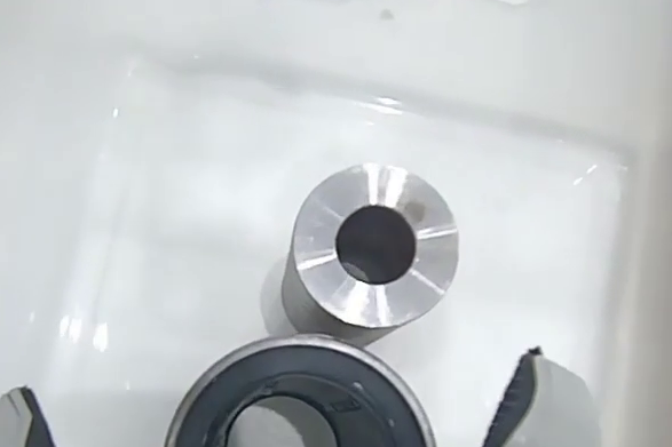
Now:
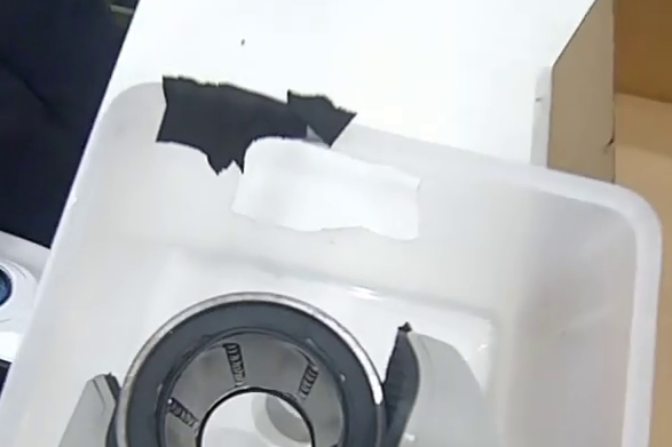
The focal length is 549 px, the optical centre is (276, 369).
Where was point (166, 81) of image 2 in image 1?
out of view
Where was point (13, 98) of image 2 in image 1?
out of view
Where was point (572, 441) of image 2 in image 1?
out of view
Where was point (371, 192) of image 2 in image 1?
out of view
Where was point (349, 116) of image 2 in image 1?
out of view
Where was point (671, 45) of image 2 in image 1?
out of view
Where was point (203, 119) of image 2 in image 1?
out of view
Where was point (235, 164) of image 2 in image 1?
out of view
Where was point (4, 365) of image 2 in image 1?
out of view
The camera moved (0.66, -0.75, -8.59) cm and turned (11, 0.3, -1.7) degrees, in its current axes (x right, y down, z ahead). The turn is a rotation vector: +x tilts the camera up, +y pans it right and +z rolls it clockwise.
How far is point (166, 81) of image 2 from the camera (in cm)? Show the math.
Same point in image 1: out of view, so can't triangulate
Depth ≈ 18.4 cm
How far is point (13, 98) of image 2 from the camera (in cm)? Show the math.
Same point in image 1: out of view, so can't triangulate
Depth ≈ 52.2 cm
